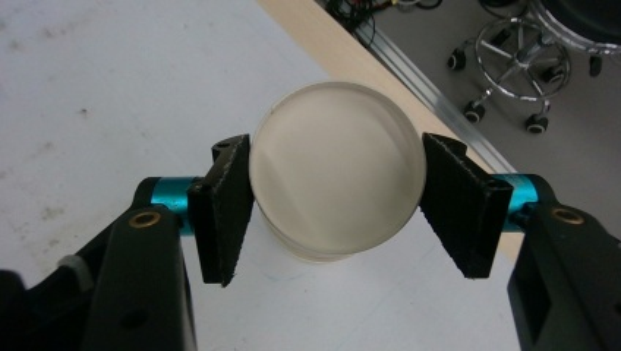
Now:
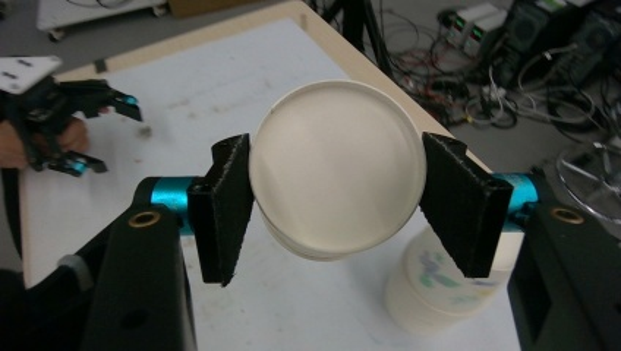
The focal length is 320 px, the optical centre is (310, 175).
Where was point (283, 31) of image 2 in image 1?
out of view
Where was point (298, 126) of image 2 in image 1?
moved
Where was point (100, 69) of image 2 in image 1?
out of view
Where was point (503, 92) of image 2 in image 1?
out of view
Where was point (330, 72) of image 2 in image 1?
out of view
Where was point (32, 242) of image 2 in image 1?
out of view
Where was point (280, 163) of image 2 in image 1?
moved
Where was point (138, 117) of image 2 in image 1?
out of view
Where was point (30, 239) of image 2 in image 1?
out of view
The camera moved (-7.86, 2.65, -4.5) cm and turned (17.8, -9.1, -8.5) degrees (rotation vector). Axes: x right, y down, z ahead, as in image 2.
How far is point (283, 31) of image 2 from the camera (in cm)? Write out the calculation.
In image 1: out of view, so can't triangulate
Depth ≈ 62.8 cm
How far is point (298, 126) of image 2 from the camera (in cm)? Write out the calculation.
In image 1: it moved, so can't triangulate
Depth ≈ 10.2 cm
